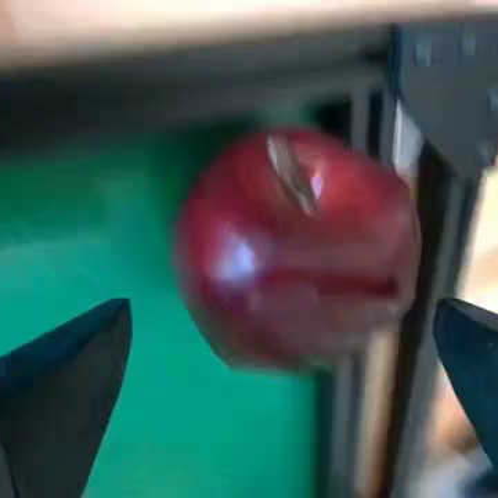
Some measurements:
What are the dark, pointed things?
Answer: Gripper fingers
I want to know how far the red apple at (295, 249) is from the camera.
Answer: 11.4 cm.
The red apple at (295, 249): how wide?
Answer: 7.3 cm.
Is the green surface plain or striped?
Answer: The green surface looks mostly plain.
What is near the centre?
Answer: It is a red apple.
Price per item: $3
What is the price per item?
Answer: The price is $3 per item.
